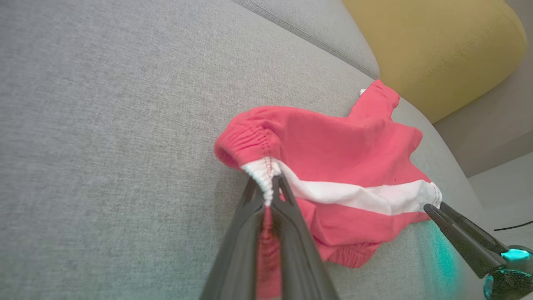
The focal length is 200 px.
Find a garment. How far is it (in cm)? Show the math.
Pixel: (363, 192)
Endpoints: (295, 108), (387, 241)
Span in pixels = √((387 − 295)² + (241 − 108)²) = 162 px
Physical span ≈ 12.3 cm
Distance = focal length × physical span / span in pixels = 200 × 12.3 / 162 = 15.2 cm
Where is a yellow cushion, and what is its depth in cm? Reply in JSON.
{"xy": [448, 44], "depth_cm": 56.9}
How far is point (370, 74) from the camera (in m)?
0.655
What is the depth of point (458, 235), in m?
0.198
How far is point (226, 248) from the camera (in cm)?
6.3
